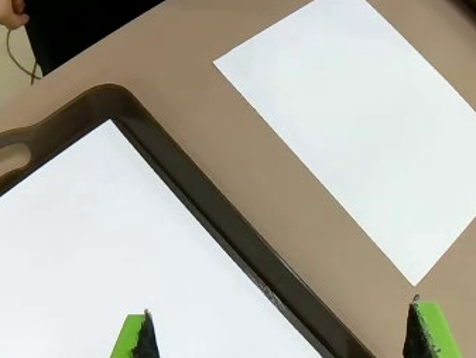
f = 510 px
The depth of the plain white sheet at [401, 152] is 0.513 m.
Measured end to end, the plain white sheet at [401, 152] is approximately 0.294 m.
